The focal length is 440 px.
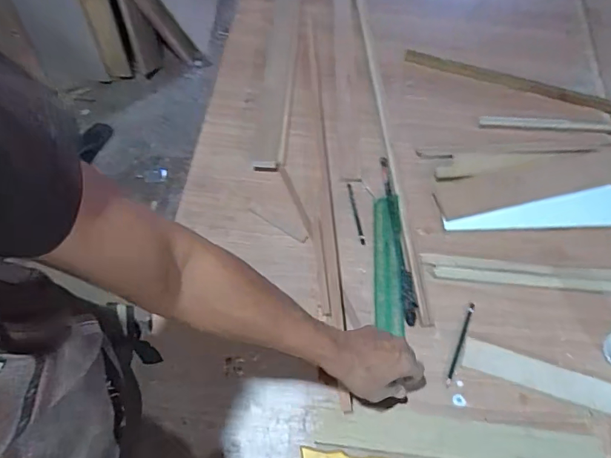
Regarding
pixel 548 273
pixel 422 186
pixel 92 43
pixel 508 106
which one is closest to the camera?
pixel 548 273

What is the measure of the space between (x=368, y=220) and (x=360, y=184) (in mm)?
73

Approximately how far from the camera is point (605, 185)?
749 millimetres

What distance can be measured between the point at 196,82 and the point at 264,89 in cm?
107.5

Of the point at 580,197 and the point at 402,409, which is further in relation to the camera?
the point at 580,197

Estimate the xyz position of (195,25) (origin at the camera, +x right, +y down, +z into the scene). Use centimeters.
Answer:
(-42.5, -79.4, 181.2)

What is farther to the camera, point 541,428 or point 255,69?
point 255,69

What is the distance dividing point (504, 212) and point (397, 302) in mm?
247

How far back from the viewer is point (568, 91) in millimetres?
863

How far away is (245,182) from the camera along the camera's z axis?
790 millimetres

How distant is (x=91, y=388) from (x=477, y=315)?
0.526 meters

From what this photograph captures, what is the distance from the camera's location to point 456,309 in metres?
0.667

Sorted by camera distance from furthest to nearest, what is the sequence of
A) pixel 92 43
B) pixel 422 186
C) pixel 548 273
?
1. pixel 92 43
2. pixel 422 186
3. pixel 548 273

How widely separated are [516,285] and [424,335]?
0.173 m

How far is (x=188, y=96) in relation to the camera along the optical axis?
73.24 inches

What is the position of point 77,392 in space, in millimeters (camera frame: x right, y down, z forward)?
(-184, 134, 374)

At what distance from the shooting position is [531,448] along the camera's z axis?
0.560 meters

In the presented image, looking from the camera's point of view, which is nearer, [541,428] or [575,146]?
[541,428]

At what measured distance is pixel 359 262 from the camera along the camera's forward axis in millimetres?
711

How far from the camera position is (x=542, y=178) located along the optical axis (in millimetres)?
758

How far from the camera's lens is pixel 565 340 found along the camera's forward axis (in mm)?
646

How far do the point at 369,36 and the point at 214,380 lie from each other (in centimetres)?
73.9

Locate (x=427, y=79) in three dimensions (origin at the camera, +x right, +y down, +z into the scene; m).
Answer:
(0.253, -0.305, 0.903)
